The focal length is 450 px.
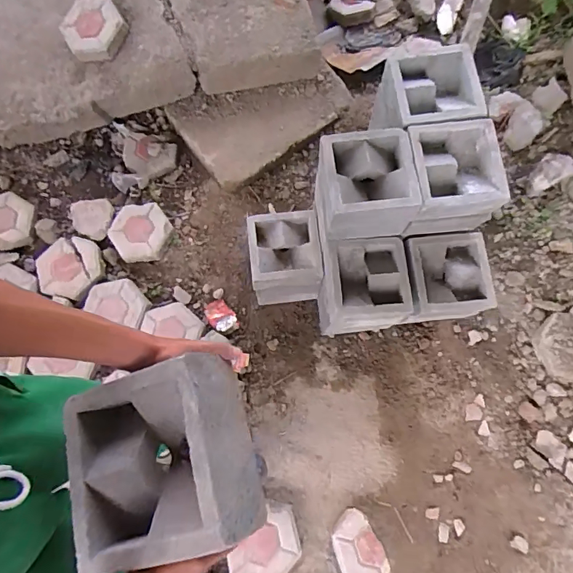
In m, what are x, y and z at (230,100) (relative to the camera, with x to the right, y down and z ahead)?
(-0.195, -0.647, 1.518)

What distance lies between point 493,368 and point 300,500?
28.55 inches

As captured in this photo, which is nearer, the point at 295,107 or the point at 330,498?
the point at 330,498

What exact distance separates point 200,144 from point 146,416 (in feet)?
3.861

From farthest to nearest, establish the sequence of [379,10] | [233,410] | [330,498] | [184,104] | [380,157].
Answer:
[379,10]
[184,104]
[330,498]
[380,157]
[233,410]

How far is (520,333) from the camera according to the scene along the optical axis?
1.464m

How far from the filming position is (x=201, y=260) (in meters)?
1.519

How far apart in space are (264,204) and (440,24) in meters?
1.081

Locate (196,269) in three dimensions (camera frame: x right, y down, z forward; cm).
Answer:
(-30.3, -5.8, 151.2)

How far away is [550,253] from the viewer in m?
1.499

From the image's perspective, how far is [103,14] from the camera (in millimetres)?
1343

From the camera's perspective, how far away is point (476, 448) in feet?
4.597

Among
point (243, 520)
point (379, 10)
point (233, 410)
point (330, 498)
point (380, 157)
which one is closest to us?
point (243, 520)

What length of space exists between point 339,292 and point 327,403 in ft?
1.569

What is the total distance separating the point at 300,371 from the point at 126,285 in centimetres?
63.7

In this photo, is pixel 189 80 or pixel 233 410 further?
pixel 189 80

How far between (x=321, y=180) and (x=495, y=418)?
37.51 inches

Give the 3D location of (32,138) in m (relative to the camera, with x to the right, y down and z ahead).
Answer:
(-0.898, -0.525, 1.550)

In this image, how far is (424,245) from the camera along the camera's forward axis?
1184 mm

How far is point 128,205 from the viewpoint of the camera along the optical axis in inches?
59.39

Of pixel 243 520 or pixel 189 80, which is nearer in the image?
pixel 243 520

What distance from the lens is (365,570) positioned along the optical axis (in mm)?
1264

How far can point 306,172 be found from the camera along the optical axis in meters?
1.592
